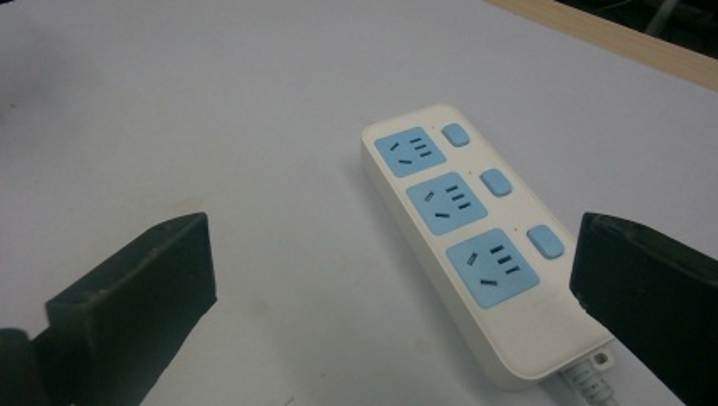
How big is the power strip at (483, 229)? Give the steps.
Real size ~ 16.6 cm
Edges: (415, 111), (564, 367)
Size in pixels = sqrt((564 - 415)**2 + (367 - 111)**2) = 296 px
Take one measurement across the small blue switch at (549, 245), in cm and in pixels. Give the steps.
Real size ~ 1.7 cm
Edges: (533, 229), (559, 255)
Size in pixels = sqrt((559 - 533)**2 + (255 - 229)**2) = 37 px
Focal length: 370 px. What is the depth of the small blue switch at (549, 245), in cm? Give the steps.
Depth = focal length * real size / size in pixels = 370 * 1.7 / 37 = 17.0 cm
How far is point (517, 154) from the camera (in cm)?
26.1
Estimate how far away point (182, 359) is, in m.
0.184
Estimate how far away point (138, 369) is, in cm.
6.5
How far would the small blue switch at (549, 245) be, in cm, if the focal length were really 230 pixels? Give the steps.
Depth = focal length * real size / size in pixels = 230 * 1.7 / 37 = 10.6 cm
